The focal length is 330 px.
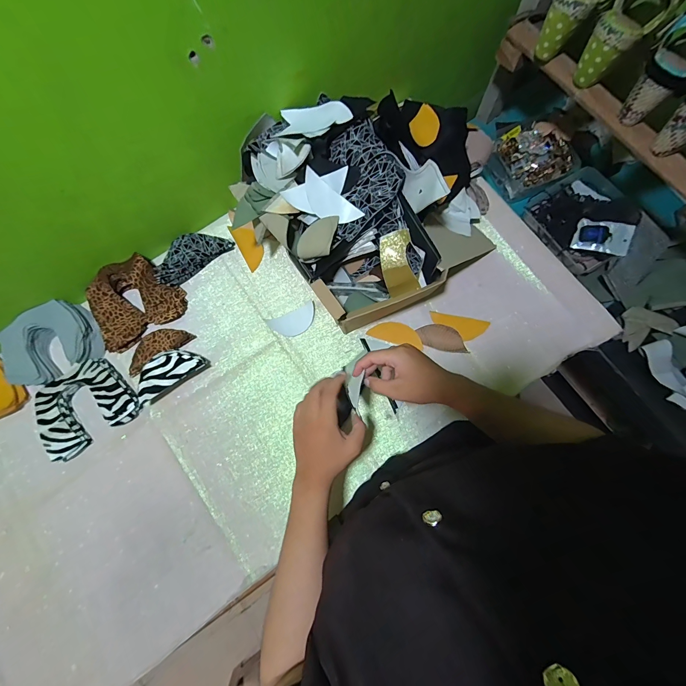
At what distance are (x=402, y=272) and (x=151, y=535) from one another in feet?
1.949

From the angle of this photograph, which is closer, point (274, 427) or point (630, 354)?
point (274, 427)

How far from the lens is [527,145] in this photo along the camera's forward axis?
2.406ft

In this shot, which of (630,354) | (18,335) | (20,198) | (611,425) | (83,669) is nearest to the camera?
(20,198)

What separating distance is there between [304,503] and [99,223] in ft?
1.787

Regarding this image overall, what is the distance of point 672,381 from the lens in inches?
25.59

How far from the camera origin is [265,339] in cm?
60.9

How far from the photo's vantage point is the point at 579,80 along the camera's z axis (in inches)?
21.31

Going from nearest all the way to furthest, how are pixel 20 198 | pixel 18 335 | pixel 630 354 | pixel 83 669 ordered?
pixel 20 198 < pixel 83 669 < pixel 18 335 < pixel 630 354

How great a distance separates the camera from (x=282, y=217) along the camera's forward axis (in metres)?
0.511

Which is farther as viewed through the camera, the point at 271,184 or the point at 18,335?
the point at 18,335

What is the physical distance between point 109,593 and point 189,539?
0.482 ft

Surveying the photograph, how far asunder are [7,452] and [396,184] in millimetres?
820

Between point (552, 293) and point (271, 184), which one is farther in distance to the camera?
point (552, 293)

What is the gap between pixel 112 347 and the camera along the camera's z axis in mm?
600

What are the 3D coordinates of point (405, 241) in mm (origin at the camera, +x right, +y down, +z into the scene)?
(96, -157, 509)

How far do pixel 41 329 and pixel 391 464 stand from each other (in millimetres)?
652

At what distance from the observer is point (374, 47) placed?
1.858 ft

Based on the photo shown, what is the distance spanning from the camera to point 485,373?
0.580m

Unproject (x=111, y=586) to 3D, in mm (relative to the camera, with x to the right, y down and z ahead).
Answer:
(-373, 393, 528)

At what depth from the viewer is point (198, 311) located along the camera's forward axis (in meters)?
0.624

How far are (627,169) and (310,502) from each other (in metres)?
0.986

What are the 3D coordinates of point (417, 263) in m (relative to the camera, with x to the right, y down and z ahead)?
(0.120, -0.127, 0.523)
